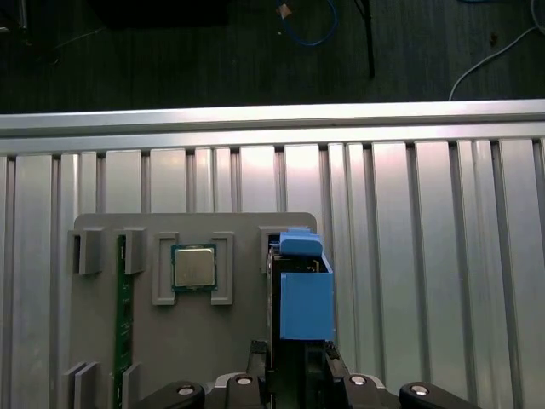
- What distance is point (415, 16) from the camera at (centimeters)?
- ~118.7 centimeters
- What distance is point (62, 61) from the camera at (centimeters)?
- ~113.0 centimeters
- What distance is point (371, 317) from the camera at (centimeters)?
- ~29.0 centimeters
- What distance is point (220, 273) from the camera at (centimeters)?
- ~27.4 centimeters
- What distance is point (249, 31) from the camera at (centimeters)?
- ~115.8 centimeters
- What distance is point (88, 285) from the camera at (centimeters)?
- ~27.7 centimeters
